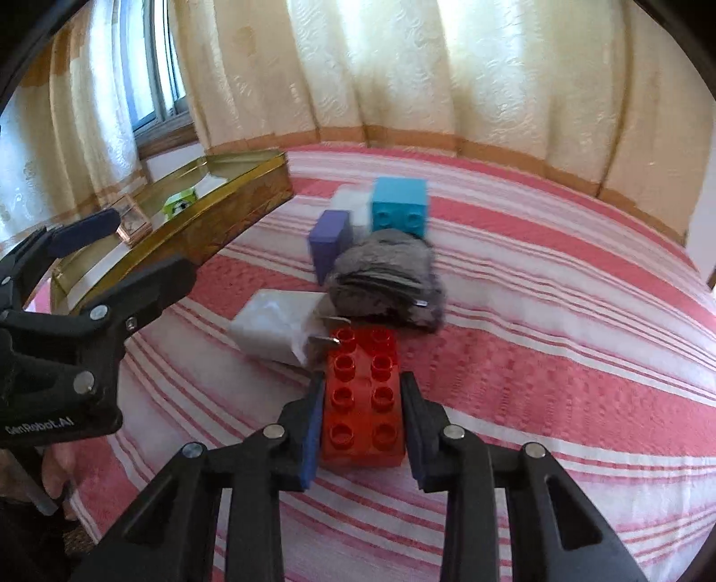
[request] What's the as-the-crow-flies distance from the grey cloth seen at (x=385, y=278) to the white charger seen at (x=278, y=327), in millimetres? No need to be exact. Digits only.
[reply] 54
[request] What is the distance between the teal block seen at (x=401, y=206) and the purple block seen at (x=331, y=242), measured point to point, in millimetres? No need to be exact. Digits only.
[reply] 45
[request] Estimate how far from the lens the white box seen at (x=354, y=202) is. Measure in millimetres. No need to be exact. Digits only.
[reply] 218
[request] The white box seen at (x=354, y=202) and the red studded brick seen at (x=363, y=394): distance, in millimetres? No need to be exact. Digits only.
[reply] 167
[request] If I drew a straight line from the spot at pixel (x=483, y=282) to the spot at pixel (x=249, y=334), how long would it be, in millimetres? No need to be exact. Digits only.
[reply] 152
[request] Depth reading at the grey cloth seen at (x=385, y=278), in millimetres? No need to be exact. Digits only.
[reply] 123
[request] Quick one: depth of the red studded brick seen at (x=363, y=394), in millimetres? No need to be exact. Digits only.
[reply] 105
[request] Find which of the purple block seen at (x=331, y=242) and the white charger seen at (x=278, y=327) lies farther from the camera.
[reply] purple block
